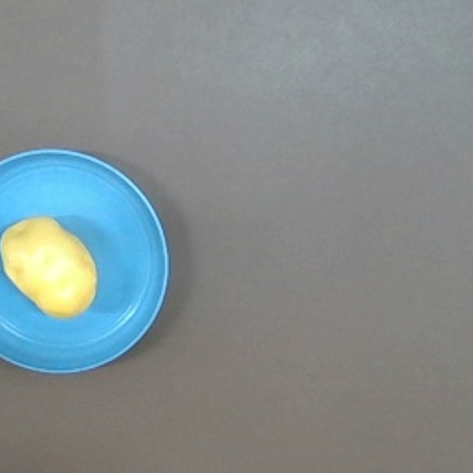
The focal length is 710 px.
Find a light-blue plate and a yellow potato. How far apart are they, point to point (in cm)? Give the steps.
Light-blue plate: pixel (72, 187), depth ~ 61.2 cm
Yellow potato: pixel (50, 266), depth ~ 57.1 cm
Gap in the image plane ~ 6.9 cm
Depth gap = 61.2 - 57.1 = 4.1 cm
Total distance = sqrt(gap in the image plane**2 + depth gap**2) = sqrt(6.9**2 + 4.1**2) = 8.0 cm
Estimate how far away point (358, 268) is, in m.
0.62
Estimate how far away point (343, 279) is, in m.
0.63
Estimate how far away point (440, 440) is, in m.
0.65
